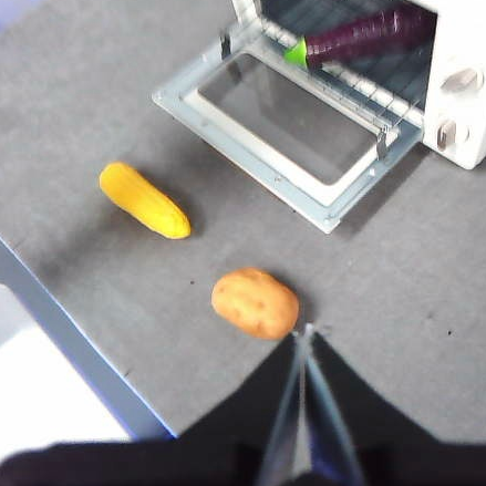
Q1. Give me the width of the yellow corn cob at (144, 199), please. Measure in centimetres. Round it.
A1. 4 centimetres

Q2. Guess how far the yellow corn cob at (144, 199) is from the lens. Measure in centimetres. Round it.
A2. 56 centimetres

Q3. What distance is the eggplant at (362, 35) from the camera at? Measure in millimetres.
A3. 525 millimetres

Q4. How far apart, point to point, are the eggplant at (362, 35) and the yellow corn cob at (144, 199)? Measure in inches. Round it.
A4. 12 inches

